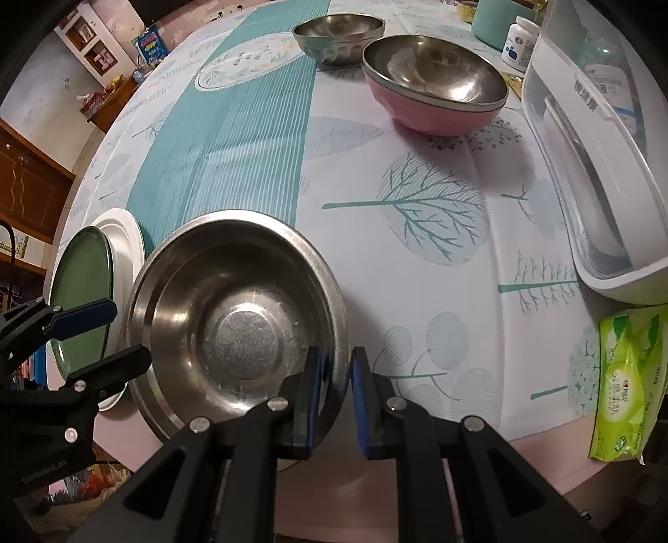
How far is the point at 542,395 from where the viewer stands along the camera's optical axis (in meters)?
0.13

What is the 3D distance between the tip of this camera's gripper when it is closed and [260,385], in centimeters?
6.2

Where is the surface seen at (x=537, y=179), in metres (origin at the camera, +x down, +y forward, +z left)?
(-0.100, 0.164, -0.186)

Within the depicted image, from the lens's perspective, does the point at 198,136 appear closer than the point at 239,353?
No

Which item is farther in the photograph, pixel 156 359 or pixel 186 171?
pixel 186 171

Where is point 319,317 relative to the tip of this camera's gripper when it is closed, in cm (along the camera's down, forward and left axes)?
(-2.0, 1.3, 1.0)

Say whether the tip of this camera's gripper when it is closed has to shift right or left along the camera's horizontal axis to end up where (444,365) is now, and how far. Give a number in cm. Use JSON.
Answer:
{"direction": "right", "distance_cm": 6.8}

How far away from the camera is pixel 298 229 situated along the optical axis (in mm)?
180

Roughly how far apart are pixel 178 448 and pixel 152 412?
3.76 inches

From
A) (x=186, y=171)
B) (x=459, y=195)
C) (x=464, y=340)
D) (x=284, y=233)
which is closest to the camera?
(x=284, y=233)

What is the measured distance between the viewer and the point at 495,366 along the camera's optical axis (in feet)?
0.47

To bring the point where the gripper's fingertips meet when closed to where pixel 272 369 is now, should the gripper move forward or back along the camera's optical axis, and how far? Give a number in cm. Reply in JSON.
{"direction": "forward", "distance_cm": 2.7}

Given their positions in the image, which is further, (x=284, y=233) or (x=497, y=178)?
(x=497, y=178)

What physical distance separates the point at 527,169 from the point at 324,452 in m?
0.29

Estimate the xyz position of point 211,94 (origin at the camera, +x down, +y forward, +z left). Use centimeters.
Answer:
(-26.8, 24.6, 17.1)

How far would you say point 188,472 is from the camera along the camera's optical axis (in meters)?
0.05

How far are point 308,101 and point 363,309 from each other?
0.22 meters

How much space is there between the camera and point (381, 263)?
0.17 meters

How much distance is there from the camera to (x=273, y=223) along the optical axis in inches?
4.99

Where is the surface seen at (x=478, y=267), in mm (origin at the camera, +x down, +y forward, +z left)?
(-15, 157, -100)

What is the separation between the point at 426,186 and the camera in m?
0.17

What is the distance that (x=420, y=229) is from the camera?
168mm

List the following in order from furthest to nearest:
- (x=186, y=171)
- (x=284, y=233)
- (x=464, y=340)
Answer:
(x=186, y=171) > (x=464, y=340) > (x=284, y=233)

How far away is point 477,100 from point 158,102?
48.3cm

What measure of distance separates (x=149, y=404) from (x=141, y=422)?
0.314 ft

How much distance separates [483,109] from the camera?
0.12m

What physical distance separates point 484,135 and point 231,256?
24.3cm
